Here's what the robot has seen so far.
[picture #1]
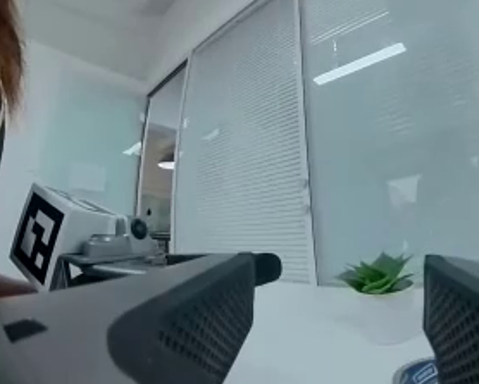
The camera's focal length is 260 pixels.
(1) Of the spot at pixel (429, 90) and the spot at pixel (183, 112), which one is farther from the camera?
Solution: The spot at pixel (183, 112) is further.
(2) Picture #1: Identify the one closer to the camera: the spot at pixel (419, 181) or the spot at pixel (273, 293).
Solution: The spot at pixel (419, 181), it seems.
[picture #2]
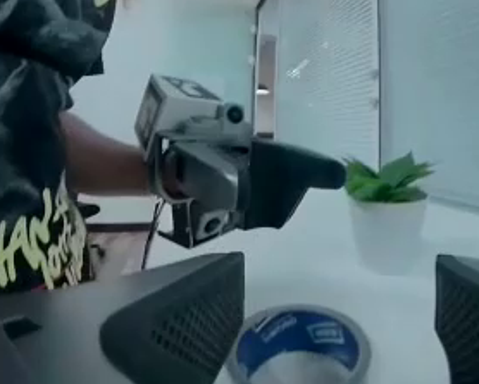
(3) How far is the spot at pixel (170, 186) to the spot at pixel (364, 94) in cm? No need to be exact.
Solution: Around 77 cm.
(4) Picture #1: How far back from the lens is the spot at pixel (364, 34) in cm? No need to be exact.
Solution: 78 cm or so.
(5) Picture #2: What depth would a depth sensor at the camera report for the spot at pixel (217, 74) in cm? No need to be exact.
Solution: 255 cm, roughly.
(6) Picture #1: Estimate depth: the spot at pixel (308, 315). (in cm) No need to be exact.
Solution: Around 61 cm.
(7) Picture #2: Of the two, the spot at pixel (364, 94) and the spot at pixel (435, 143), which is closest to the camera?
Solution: The spot at pixel (435, 143), it seems.
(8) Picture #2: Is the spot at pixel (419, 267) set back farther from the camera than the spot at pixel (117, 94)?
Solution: Nope
